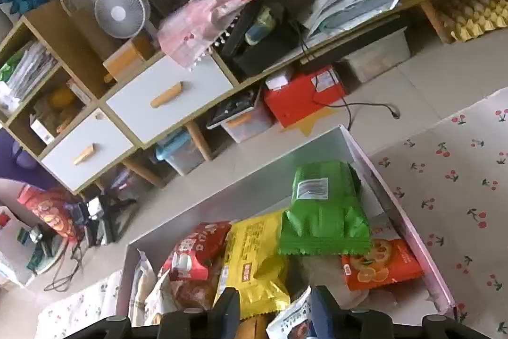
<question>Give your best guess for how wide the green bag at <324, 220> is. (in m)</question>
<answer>Looks like 0.045 metres.</answer>
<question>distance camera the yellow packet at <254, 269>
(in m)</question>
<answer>It's roughly 0.236 metres from the lens.</answer>
